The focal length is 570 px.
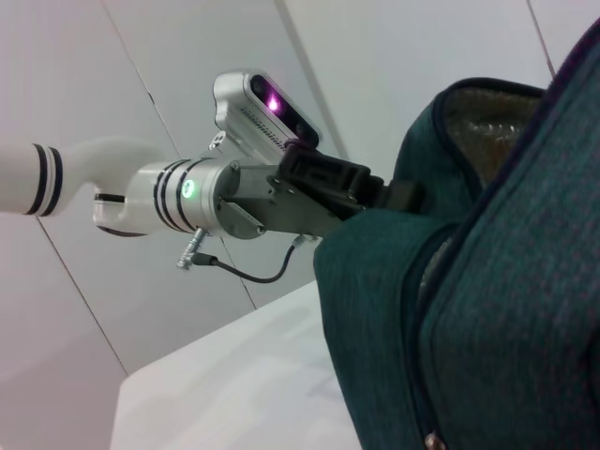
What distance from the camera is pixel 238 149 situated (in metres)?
0.398

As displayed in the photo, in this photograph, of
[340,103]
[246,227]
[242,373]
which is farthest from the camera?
[340,103]

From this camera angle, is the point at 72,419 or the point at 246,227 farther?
the point at 72,419

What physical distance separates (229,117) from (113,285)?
1.031 metres

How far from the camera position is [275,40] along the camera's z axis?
4.430ft

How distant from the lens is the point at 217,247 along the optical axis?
1.363 metres

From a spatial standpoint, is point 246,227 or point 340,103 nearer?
point 246,227

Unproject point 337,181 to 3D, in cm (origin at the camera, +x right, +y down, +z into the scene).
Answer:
(1.5, -2.1, 26.2)

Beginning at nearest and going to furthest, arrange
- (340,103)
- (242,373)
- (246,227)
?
1. (246,227)
2. (242,373)
3. (340,103)

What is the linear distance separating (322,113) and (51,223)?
0.676 meters

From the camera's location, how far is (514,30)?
617 millimetres

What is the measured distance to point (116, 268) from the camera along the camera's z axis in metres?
1.316

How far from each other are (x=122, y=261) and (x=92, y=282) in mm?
82

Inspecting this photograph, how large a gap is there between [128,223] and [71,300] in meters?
0.987

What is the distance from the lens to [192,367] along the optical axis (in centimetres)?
56.4

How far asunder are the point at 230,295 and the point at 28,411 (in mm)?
515

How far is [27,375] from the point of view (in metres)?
1.292

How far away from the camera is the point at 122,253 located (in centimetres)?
131.4

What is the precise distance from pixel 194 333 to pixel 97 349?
0.219 metres

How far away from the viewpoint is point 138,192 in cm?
39.8

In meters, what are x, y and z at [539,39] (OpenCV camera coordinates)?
(0.240, -0.194, 0.591)

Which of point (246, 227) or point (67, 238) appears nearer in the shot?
point (246, 227)

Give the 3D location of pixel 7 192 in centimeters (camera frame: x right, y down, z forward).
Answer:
(-20.2, -2.4, 38.7)
